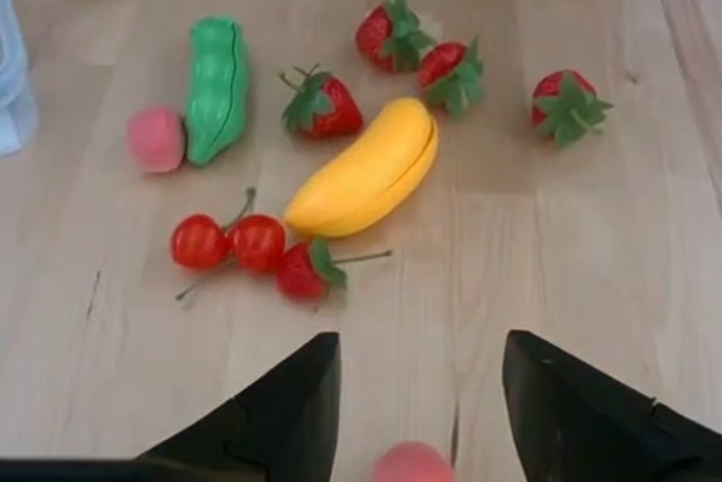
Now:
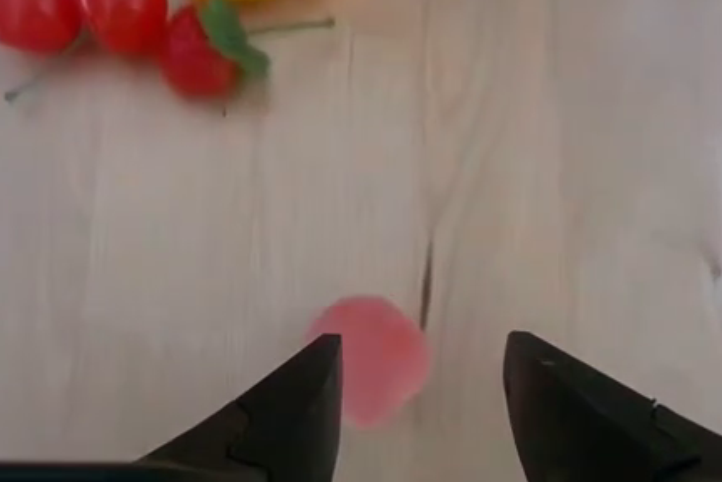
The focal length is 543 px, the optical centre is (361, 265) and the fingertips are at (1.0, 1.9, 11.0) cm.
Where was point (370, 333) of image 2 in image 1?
[416, 468]
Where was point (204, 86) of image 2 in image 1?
[305, 292]
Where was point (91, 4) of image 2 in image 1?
[239, 241]
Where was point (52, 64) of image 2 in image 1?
[207, 278]
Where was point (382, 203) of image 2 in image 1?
[423, 374]
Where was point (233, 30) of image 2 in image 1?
[324, 256]
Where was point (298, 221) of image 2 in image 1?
[365, 386]
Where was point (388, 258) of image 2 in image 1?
[428, 414]
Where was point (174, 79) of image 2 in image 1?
[285, 288]
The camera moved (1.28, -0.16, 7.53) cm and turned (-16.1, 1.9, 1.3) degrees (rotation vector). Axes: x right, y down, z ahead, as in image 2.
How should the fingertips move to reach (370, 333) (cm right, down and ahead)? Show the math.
Match in image 1: (416, 468)
Lens distortion: small
Without the rotation = (416, 468) rotated by (16.1, -1.9, -1.3) degrees = (398, 305)
Parallax in x = 398 − 370 = 28 px
Pixels from centre = 398 − 361 = 37 px
Depth = (focal length × move right − pixels from centre × move ahead) ÷ parallax = (543 × 1.28 − 37 × 7.53) ÷ 28 = (695.04 − 278.61) ÷ 28 = 416.43 ÷ 28 = 14.9 cm
Right of the camera = (x − centre x) × depth ÷ focal length = (370 − 361) × 14.9 ÷ 543 = 0.2 cm
Down from the camera = (y − centre y) × depth ÷ focal length = (333 − 265) × 14.9 ÷ 543 = 1.9 cm
Offset = (right, down, depth) − fingertips = (0.2, 1.9, 14.9) − (1.0, 1.9, 11.0) = (-0.8, 0.0, 3.9) cm
Between the fingers? no
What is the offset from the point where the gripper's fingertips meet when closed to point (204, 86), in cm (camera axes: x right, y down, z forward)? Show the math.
Match in image 1: (305, 292)
Lens distortion: small
Without the rotation = (305, 292) rotated by (16.1, -1.9, -1.3) degrees = (284, 138)
Parallax in x = 284 − 204 = 80 px
Pixels from centre = 284 − 361 = -77 px
Depth = (focal length × move right − pixels from centre × move ahead) ÷ parallax = (543 × 1.28 − (-77) × 7.53) ÷ 80 = (695.04 − (-579.81)) ÷ 80 = 1274.85 ÷ 80 = 15.9 cm
Right of the camera = (x − centre x) × depth ÷ focal length = (204 − 361) × 15.9 ÷ 543 = -4.6 cm
Down from the camera = (y − centre y) × depth ÷ focal length = (86 − 265) × 15.9 ÷ 543 = -5.2 cm
Offset = (right, down, depth) − fingertips = (-4.6, -5.2, 15.9) − (1.0, 1.9, 11.0) = (-5.6, -7.1, 4.9) cm
Between the fingers? no
